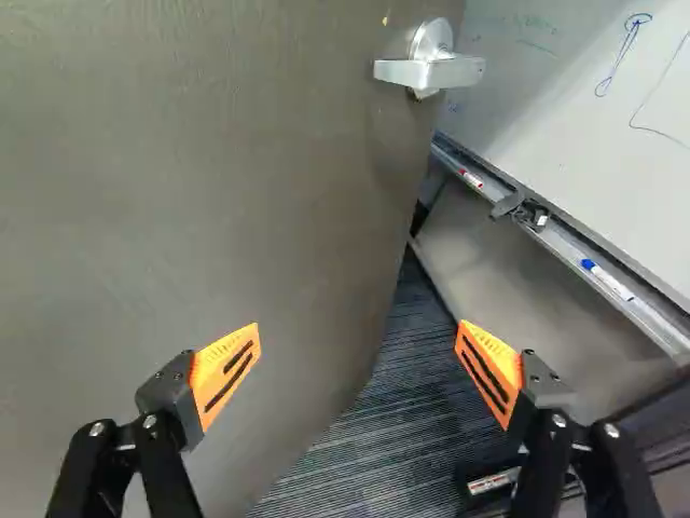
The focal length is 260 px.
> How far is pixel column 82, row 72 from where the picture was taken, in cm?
13.1 centimetres.
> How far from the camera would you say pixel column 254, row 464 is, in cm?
58.9 centimetres or so.
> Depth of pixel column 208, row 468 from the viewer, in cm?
About 44.6 centimetres from the camera.
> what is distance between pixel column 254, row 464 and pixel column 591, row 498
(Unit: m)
That's roughly 0.695 metres.
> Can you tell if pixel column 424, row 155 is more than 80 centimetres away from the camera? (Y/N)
N.
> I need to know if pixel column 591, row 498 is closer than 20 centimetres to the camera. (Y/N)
Y.
